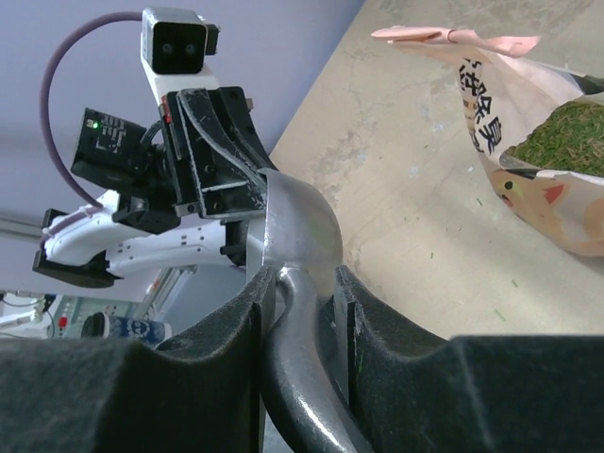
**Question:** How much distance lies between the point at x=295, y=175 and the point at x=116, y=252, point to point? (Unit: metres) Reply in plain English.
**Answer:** Measured point to point, the point at x=295, y=175 and the point at x=116, y=252 are 0.349 metres apart.

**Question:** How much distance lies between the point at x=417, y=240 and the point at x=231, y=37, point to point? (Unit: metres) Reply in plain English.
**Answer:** Measured point to point, the point at x=417, y=240 and the point at x=231, y=37 are 0.489 metres apart.

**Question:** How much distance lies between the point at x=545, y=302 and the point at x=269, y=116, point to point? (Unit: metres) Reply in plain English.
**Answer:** Measured point to point, the point at x=545, y=302 and the point at x=269, y=116 are 0.619 metres apart.

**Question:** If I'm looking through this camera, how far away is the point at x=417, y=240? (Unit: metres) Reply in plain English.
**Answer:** The point at x=417, y=240 lies at roughly 0.511 metres from the camera.

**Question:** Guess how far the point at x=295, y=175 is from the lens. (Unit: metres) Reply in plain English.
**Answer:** From the viewpoint of this photo, the point at x=295, y=175 is 0.733 metres away.

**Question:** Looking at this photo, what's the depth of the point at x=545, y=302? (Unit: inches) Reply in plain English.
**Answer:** The point at x=545, y=302 lies at roughly 15.3 inches from the camera.

